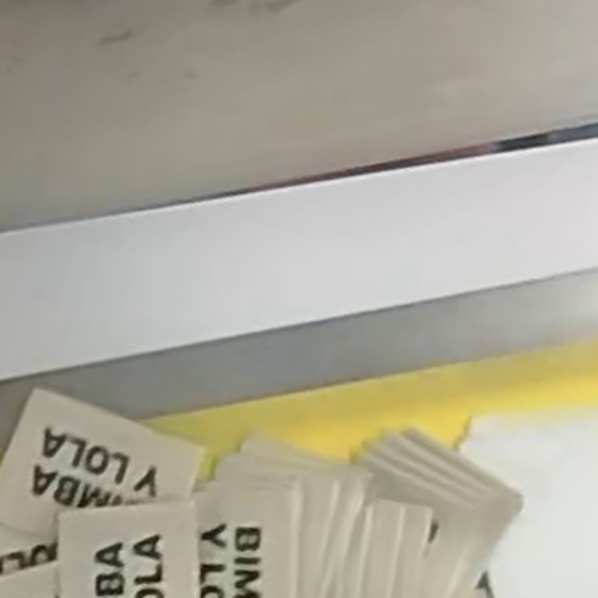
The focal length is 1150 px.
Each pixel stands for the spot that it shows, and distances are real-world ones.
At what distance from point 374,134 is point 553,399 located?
3.68 inches

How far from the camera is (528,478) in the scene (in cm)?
29.5

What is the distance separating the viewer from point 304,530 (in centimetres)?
28.9

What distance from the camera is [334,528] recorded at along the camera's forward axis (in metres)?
0.29

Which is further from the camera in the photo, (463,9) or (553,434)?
(463,9)

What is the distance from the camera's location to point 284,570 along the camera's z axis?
0.29 m

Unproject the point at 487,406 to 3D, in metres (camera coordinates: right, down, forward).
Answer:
(0.049, 0.028, 0.300)

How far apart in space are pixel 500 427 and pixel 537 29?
121 millimetres

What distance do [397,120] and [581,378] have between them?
0.304 feet

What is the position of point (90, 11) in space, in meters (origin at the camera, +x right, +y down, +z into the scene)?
(-0.064, -0.088, 0.351)

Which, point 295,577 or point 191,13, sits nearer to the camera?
point 295,577

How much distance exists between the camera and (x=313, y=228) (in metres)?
0.33

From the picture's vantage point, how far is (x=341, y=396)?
30.5cm

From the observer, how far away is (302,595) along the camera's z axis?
0.29 m

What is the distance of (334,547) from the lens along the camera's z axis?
287 mm

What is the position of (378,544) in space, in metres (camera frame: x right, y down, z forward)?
(0.020, 0.060, 0.287)

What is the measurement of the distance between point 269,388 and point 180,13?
122 millimetres

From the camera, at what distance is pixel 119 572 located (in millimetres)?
295

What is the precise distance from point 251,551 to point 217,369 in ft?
0.16

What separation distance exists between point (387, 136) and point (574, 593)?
13.6 cm

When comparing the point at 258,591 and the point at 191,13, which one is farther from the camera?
the point at 191,13
